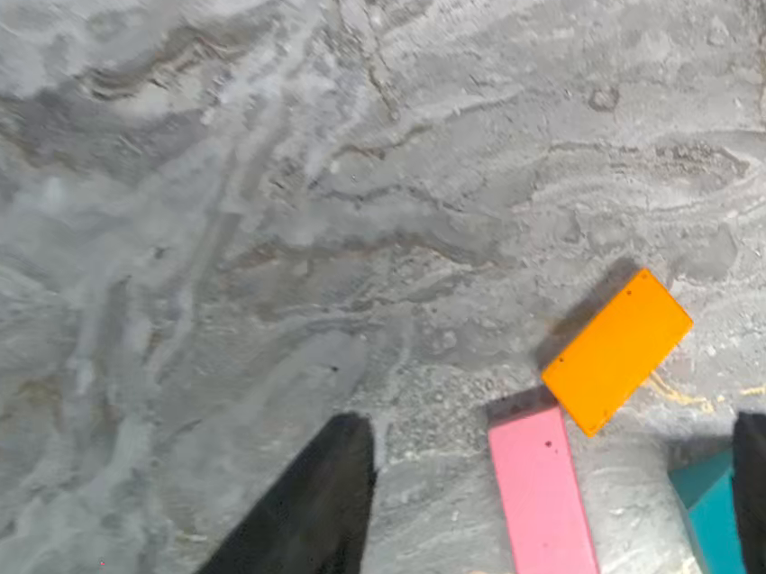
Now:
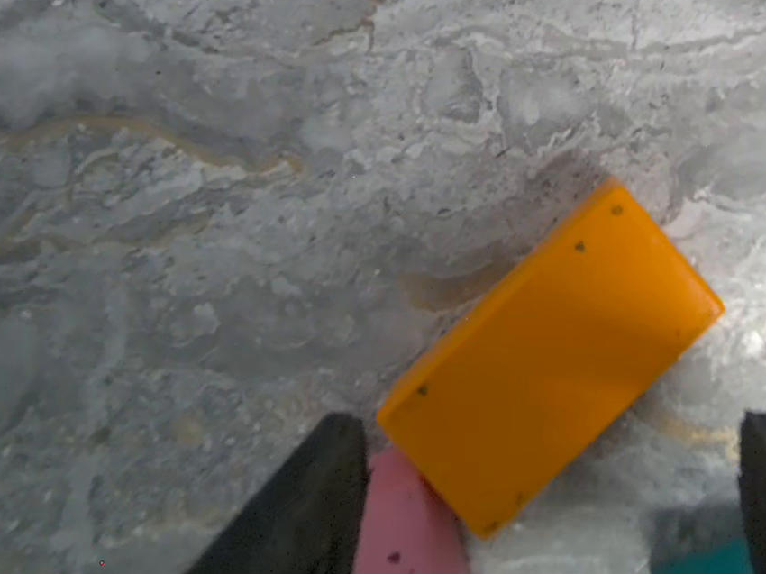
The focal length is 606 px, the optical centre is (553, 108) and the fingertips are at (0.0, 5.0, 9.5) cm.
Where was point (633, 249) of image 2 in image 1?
[655, 296]
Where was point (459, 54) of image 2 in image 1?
[569, 212]
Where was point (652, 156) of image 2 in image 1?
[657, 259]
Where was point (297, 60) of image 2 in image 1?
[497, 215]
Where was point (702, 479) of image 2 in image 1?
[691, 423]
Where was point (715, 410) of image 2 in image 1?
[695, 386]
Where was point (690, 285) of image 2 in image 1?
[681, 315]
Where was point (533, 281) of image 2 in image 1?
[610, 311]
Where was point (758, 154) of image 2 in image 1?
[706, 258]
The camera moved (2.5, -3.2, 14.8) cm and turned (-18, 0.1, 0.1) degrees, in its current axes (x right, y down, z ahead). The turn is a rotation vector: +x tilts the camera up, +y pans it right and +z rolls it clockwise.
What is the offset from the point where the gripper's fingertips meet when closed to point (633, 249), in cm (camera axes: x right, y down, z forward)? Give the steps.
In image 1: (655, 296)
Lens distortion: small, but non-square pixels can throw off triangulation
Estimated depth: about 10.5 cm
Right of the camera = (x - centre x) * depth / focal length = (633 - 553) * 10.5 / 606 = 1.4 cm
Down from the camera = (y - centre y) * depth / focal length = (249 - 108) * 10.5 / 606 = 2.4 cm
Offset = (right, down, depth) - fingertips = (1.4, 2.4, 10.5) - (0.0, 5.0, 9.5) = (1.4, -2.6, 1.0) cm
Between the fingers? no
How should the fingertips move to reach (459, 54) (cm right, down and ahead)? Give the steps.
In image 1: (569, 212)
Lens distortion: small
Corrected for the turn = (569, 212) rotated by (18, -0.1, -0.1) degrees = (568, 20)
Parallax in x = 568 - 459 = 109 px
Pixels from centre = 568 - 553 = 15 px
Depth = (focal length * move right - pixels from centre * move ahead) / parallax = (606 * 2.5 - 15 * 14.8) / 109 = (1515 - 222) / 109 = 1293 / 109 = 11.9 cm
Right of the camera = (x - centre x) * depth / focal length = (459 - 553) * 11.9 / 606 = -1.8 cm
Down from the camera = (y - centre y) * depth / focal length = (54 - 108) * 11.9 / 606 = -1.1 cm
Offset = (right, down, depth) - fingertips = (-1.8, -1.1, 11.9) - (0.0, 5.0, 9.5) = (-1.8, -6.1, 2.4) cm
Between the fingers? no
